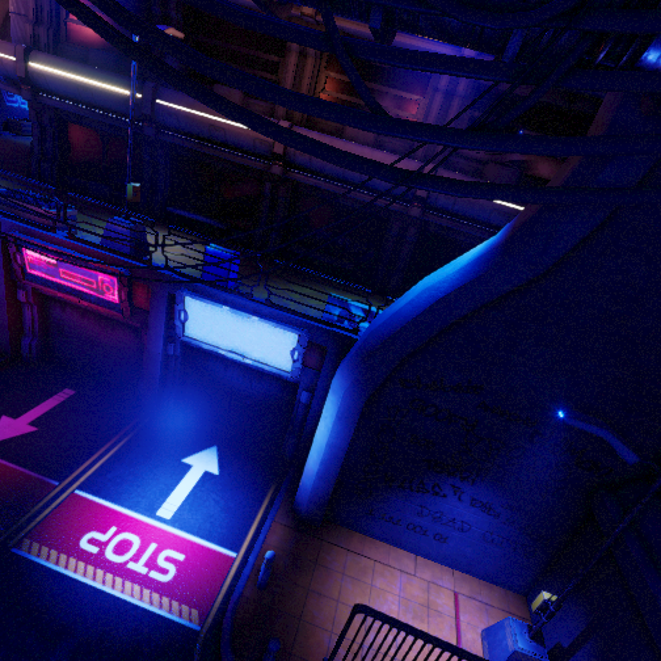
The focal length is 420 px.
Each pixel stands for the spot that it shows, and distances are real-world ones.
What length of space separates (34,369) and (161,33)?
1299 centimetres

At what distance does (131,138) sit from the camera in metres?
11.5

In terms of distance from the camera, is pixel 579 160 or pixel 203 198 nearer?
pixel 579 160

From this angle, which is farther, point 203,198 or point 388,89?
point 203,198

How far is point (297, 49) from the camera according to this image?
46.5 feet

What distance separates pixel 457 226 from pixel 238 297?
26.4ft

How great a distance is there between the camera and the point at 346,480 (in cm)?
1053

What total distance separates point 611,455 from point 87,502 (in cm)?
1198

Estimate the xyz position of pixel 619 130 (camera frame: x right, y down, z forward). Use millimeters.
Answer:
(4510, -3106, 6772)

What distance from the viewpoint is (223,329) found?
37.4ft

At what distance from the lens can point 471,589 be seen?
411 inches

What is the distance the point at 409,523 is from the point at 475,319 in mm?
5684

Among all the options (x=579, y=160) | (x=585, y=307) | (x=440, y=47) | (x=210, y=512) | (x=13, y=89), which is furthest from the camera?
(x=13, y=89)

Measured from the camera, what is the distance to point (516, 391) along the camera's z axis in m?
8.77

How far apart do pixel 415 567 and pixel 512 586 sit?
2562mm

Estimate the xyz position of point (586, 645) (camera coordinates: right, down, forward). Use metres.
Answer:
(5.03, 6.20, 8.09)

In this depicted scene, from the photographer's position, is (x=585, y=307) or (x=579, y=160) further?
(x=585, y=307)

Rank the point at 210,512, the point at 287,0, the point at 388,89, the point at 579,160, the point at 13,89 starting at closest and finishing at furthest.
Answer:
the point at 287,0
the point at 579,160
the point at 210,512
the point at 388,89
the point at 13,89

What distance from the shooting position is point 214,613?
8.48 metres

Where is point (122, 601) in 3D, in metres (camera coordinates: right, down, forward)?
(-4.22, 5.50, 8.22)

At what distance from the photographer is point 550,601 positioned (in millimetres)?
8231

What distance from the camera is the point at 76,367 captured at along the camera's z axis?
14.3 m

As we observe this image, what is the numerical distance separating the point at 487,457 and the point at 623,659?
396cm
